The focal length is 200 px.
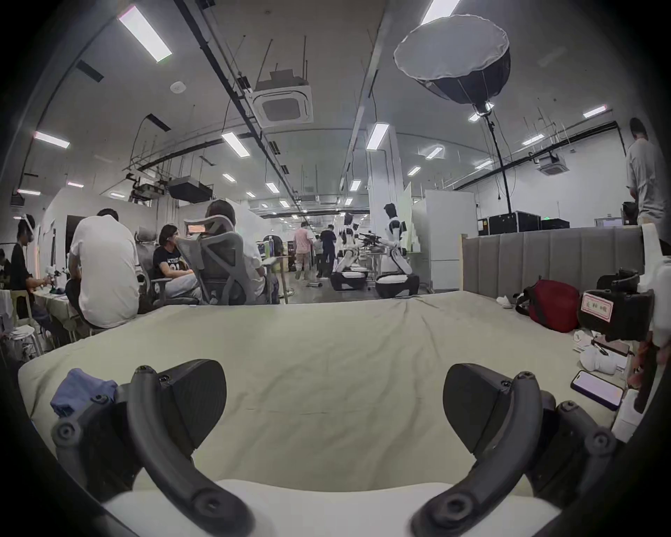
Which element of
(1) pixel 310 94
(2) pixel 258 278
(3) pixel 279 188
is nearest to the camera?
(2) pixel 258 278

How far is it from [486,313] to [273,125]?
413.4 centimetres

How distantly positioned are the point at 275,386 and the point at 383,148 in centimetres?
707.5

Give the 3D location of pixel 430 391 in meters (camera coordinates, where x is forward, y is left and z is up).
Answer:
(0.315, -0.185, -0.241)

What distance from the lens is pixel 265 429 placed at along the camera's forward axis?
0.24 m

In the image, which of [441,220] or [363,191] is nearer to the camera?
[441,220]

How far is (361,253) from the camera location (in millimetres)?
4315

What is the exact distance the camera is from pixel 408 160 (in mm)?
6138

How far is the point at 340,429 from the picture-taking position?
0.810ft

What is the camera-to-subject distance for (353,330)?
0.68 meters

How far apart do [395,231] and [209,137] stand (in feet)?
17.76

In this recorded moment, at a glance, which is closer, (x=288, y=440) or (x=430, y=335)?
(x=288, y=440)

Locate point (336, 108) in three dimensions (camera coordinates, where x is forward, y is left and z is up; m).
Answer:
(4.219, -0.002, 4.298)

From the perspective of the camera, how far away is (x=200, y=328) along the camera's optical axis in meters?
0.67

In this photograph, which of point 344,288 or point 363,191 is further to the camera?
point 363,191

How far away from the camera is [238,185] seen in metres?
6.75

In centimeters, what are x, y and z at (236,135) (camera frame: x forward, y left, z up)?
(331.3, 215.1, 287.4)

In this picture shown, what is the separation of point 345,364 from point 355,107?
5.83 metres

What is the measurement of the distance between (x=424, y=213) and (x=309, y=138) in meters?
4.68

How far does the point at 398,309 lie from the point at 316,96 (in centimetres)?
532.9

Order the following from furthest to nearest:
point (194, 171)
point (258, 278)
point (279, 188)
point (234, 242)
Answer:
point (279, 188), point (194, 171), point (258, 278), point (234, 242)

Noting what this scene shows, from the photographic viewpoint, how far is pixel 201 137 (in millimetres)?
3863

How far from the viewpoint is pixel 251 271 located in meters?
1.23
